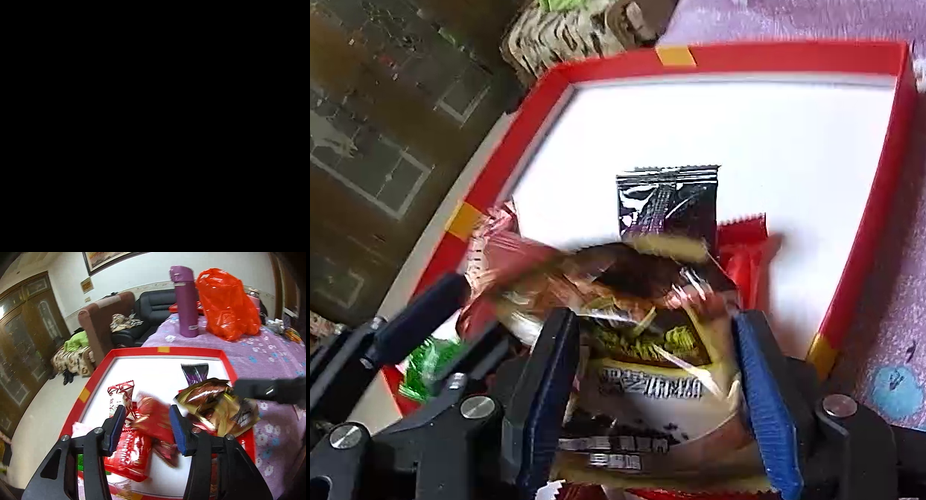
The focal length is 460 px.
**Question:** Would the spot at column 406, row 446 be more than 4 in from the camera in this shot?
**Answer:** nope

**Question:** Would the spot at column 387, row 173 be more than 80 in from the camera in this shot?
**Answer:** yep

**Question:** Would the blurred brown-and-gold sesame snack bag seen at column 639, row 345 be more than 3 in from the camera in this shot?
**Answer:** yep

**Question:** Would the spot at column 648, row 357 be more than 6 in from the camera in this shot?
**Answer:** nope

**Question:** Would the spot at column 764, row 110 be more than 5 in from the camera in this shot?
**Answer:** yep

**Question:** Would the spot at column 418, row 139 be more than 60 in from the camera in this shot?
**Answer:** yep

**Question:** What's the z-distance of the spot at column 707, row 113 from the camera (inches)? A rough figure will do. Use a full sentence.
**Answer:** From the lens, the spot at column 707, row 113 is about 9 in away.

**Question:** Looking at this photo, what's the depth of the spot at column 488, row 395 (inches)? A rough figure will do. Use a full sentence.
**Answer:** As far as I can tell, the spot at column 488, row 395 is 3 in from the camera.

